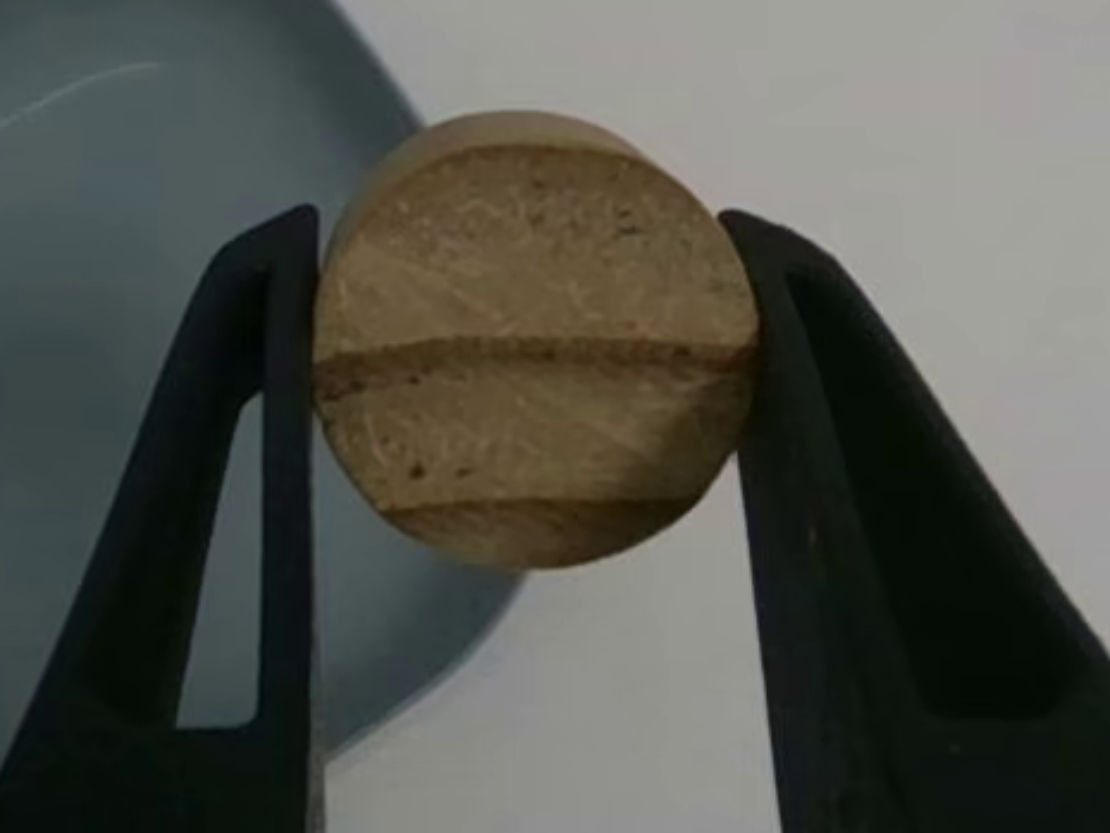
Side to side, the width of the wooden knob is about 3 cm.
